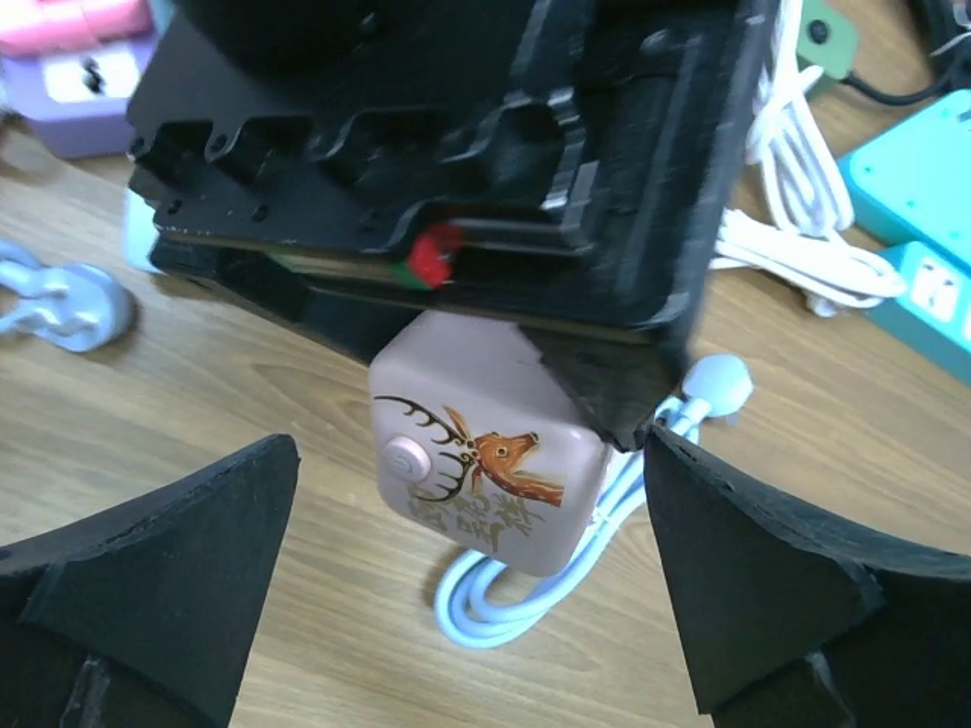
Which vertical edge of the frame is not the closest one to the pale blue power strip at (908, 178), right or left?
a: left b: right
a
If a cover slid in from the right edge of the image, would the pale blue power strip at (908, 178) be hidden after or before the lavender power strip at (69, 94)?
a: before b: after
a
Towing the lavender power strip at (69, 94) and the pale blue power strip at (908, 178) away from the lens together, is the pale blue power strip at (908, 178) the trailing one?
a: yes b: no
b
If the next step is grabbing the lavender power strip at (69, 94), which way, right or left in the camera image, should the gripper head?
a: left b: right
a
